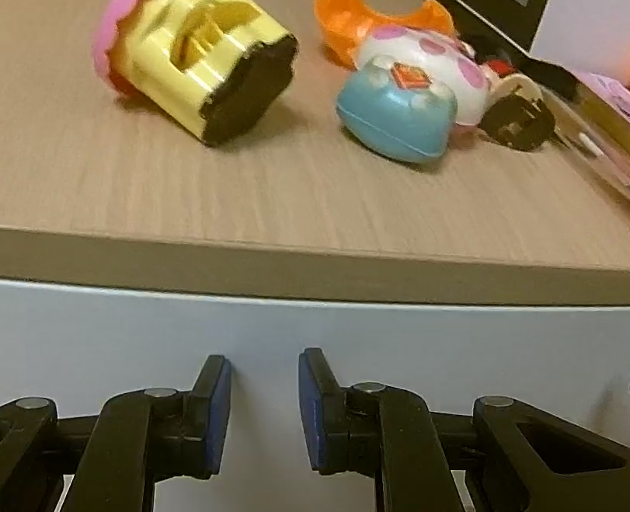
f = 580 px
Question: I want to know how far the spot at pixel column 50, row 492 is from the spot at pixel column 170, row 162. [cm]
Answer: 9.8 centimeters

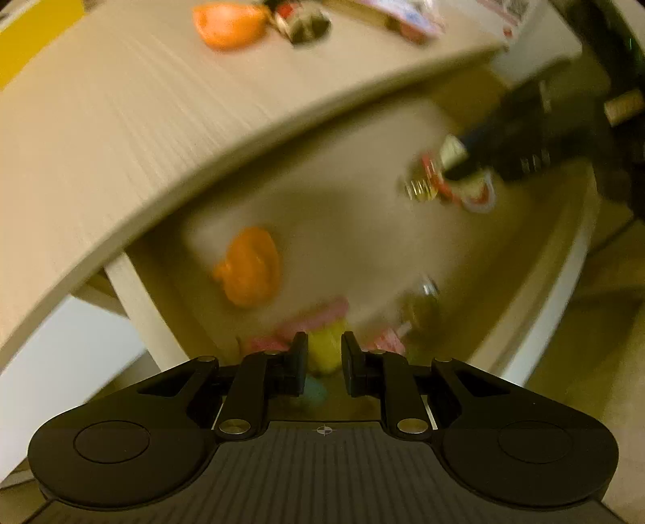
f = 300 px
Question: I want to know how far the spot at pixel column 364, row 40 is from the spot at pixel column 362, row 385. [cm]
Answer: 26.1 centimeters

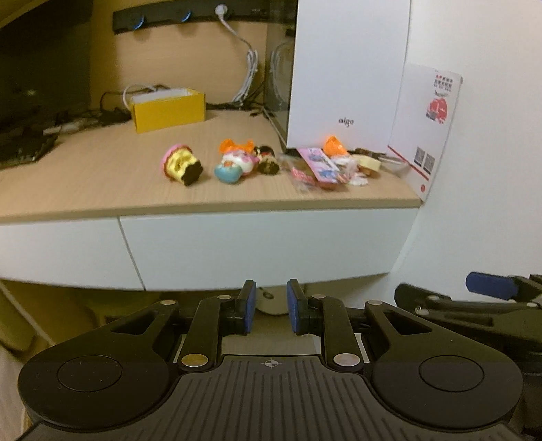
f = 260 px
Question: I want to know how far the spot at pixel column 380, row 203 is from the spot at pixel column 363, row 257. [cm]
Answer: 10.6 centimeters

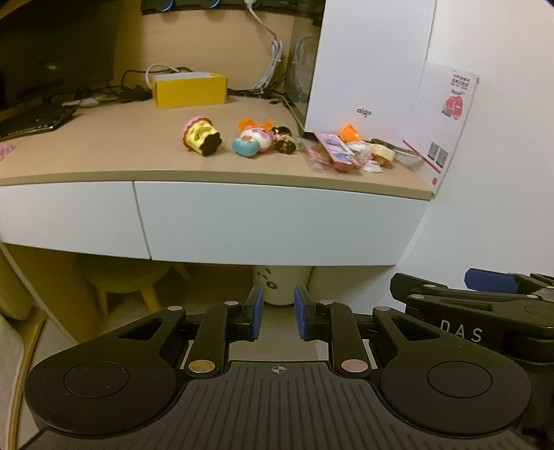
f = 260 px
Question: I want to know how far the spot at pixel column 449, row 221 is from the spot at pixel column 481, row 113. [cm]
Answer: 17.1 centimeters

